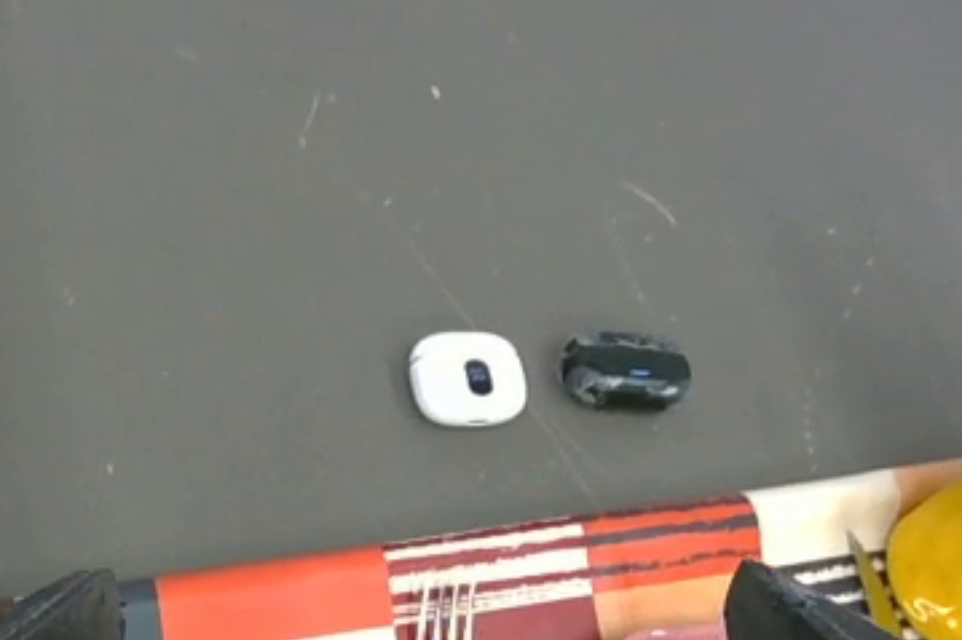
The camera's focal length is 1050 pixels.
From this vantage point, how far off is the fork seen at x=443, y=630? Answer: About 43.3 centimetres
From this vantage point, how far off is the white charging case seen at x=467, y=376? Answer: About 47.6 centimetres
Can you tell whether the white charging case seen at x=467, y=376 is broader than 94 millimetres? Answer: No
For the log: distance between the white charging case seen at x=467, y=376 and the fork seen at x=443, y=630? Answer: About 11.7 centimetres
